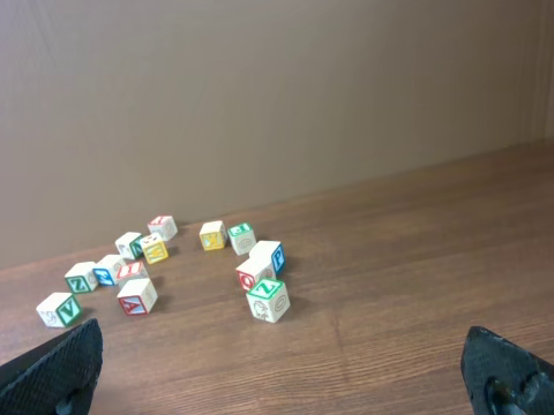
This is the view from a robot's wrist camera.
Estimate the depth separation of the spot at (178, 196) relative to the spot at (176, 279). 0.13 metres
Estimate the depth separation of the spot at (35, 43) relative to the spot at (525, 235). 0.10 metres
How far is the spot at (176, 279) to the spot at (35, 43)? 0.38 metres
